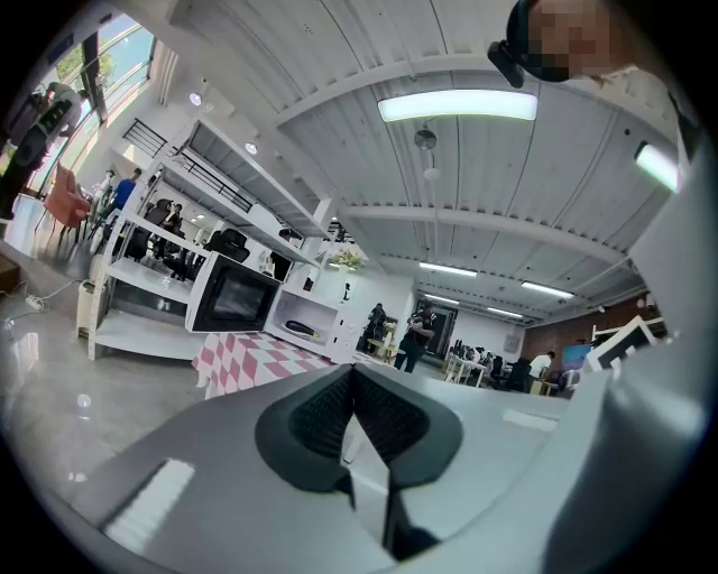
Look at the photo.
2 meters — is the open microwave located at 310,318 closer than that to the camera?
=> yes
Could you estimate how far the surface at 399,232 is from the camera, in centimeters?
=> 330.5 centimeters
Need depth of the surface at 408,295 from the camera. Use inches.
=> 177.8 inches
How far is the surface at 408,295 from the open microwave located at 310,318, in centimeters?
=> 396.2 centimeters
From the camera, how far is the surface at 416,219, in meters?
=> 2.497 meters
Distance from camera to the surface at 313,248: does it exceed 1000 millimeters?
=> yes
